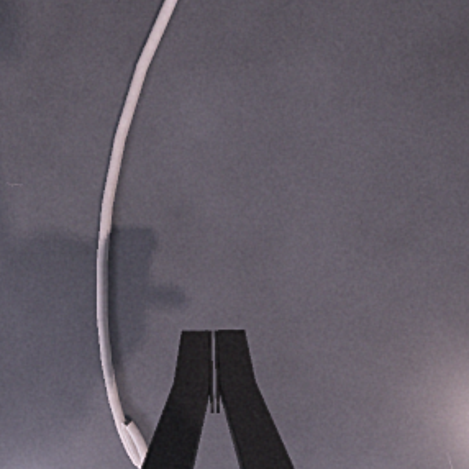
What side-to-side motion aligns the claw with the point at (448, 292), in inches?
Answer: Looks like 4.6 in right.
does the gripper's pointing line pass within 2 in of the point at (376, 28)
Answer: No
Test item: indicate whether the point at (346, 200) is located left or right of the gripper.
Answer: Looks like right.
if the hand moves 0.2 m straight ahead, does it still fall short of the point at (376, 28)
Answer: No
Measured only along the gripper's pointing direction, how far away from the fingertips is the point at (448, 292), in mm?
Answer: About 43 mm along the axis.
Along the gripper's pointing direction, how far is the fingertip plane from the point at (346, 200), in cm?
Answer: Looks like 8.2 cm.
